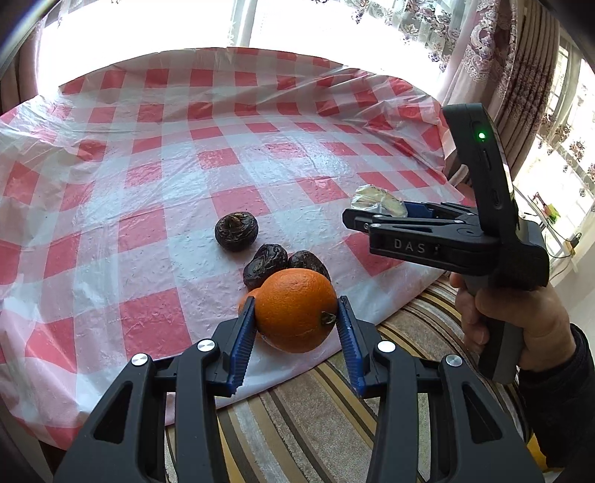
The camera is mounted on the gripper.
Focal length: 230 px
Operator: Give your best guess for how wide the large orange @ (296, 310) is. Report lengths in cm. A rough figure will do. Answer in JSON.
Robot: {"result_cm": 4}
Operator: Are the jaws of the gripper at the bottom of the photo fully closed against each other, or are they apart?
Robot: Apart, with a fruit between them
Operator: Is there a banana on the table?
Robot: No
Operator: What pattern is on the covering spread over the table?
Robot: Red and white checks
